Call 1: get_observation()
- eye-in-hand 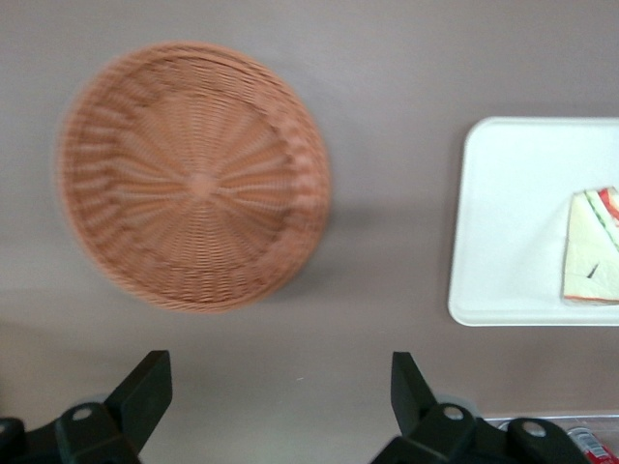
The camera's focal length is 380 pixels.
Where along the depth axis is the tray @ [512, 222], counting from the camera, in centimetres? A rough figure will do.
47
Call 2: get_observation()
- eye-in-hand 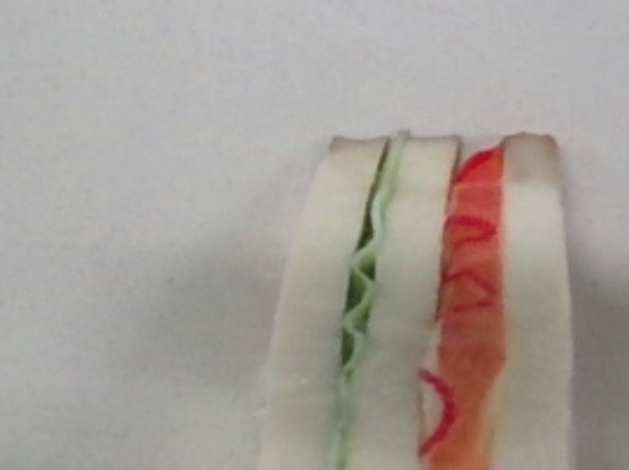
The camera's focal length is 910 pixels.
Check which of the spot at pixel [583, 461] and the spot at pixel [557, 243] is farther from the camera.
spot at pixel [583, 461]
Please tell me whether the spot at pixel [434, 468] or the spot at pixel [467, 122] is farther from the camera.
spot at pixel [467, 122]
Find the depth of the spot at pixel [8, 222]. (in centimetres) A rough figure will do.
20
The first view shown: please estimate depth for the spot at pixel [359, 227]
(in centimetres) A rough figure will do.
48
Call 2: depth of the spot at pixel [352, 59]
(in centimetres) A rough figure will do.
19
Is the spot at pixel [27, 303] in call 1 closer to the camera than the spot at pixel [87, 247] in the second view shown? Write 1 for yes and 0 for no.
0
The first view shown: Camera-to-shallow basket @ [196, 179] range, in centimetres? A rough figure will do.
45
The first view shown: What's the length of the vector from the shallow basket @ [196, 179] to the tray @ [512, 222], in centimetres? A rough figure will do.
40
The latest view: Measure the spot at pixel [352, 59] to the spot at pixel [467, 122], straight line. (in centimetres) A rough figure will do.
3
